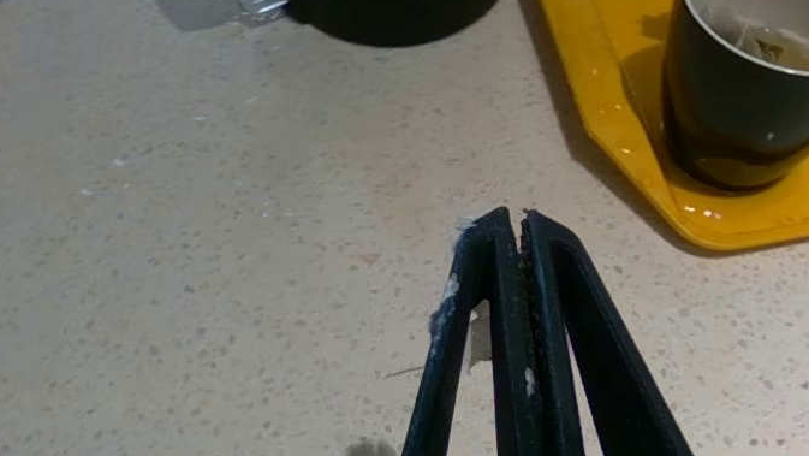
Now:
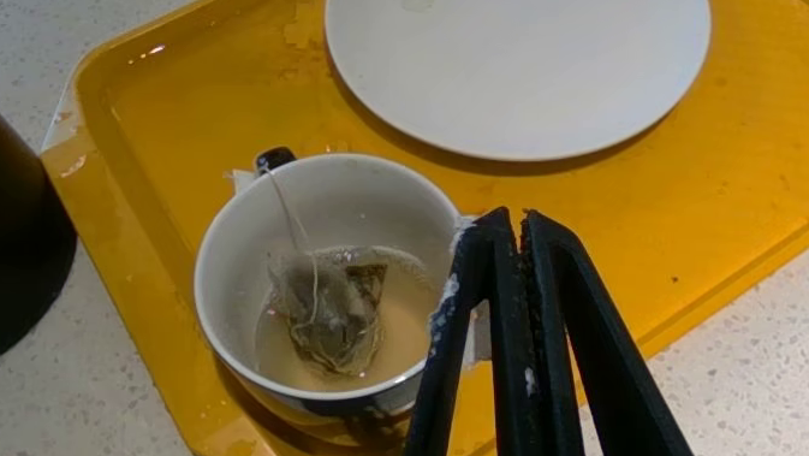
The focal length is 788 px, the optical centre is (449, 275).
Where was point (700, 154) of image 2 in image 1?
out of view
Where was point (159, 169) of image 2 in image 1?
out of view
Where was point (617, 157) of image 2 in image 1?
out of view
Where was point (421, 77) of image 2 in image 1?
out of view
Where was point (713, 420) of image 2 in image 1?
out of view
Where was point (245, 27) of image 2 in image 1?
out of view
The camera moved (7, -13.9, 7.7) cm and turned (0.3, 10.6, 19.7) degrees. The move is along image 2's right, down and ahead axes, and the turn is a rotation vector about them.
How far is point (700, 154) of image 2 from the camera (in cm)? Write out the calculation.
Match in image 1: out of view, so can't triangulate
Depth by eye ≈ 39.5 cm
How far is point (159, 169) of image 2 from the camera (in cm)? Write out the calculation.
Match in image 1: out of view, so can't triangulate
Depth by eye ≈ 39.0 cm
